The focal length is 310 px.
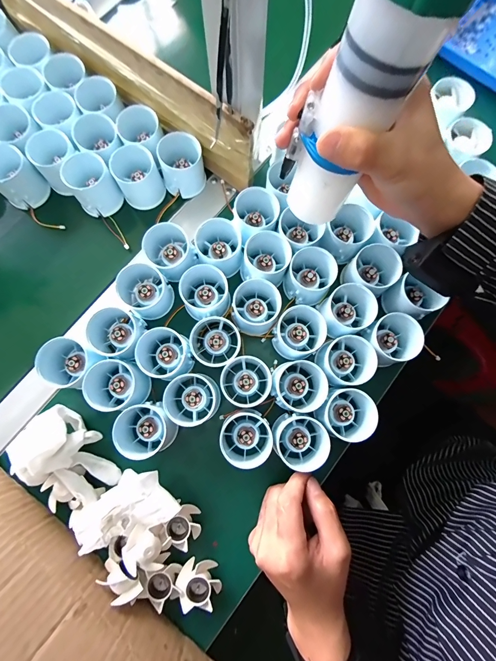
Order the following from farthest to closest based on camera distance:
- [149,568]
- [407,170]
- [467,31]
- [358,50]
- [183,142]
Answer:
1. [467,31]
2. [183,142]
3. [149,568]
4. [407,170]
5. [358,50]

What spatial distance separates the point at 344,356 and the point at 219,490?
8.18 inches

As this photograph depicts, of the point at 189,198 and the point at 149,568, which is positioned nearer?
the point at 149,568

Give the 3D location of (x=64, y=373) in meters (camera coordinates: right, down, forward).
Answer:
(-0.203, 0.048, 0.344)

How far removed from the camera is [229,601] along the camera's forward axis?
12.47 inches

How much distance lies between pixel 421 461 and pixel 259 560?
338mm

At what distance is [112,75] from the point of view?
1.263 ft

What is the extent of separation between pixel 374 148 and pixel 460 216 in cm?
10.7

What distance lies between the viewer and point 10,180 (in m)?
0.370

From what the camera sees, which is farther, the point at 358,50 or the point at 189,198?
the point at 189,198

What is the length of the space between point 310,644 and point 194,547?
0.136m

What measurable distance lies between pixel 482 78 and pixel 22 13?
0.635 meters

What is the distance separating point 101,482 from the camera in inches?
13.02

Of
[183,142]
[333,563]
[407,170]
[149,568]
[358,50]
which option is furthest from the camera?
[183,142]

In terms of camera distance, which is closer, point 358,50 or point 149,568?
point 358,50

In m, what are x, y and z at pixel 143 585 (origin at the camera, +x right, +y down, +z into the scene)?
(-0.101, 0.247, 0.301)

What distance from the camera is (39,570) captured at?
265 mm

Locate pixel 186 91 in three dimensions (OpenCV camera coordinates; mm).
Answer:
(-63, -249, 323)

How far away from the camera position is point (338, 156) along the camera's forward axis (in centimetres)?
21.1

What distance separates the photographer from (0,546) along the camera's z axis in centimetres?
26.3

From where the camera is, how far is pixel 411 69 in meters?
0.174

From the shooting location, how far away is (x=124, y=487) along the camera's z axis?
1.071ft

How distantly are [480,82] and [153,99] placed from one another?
1.532 ft
